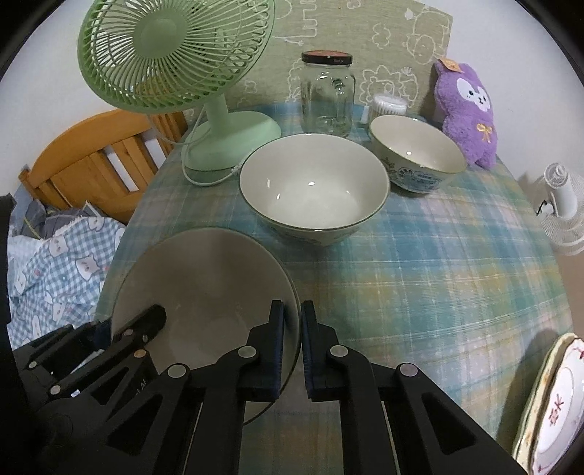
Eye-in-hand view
> The medium cream bowl at [314, 186] is further than the large cream bowl at [204, 285] by how much (cm)? Digits only.
6.0
> How far off is the checked tablecloth at [420, 278] from whoever took this picture (cm)? Digits only.
19.2
> From where this photo was taken, how far away is the smaller bowl at [416, 150] (cm)? Digits only.
24.5
> What's the additional depth of pixel [445, 365] compared with pixel [331, 361] (cm)? Digits only.
7.1
> the depth at pixel [340, 394] (cm)? Digits only.
6.5
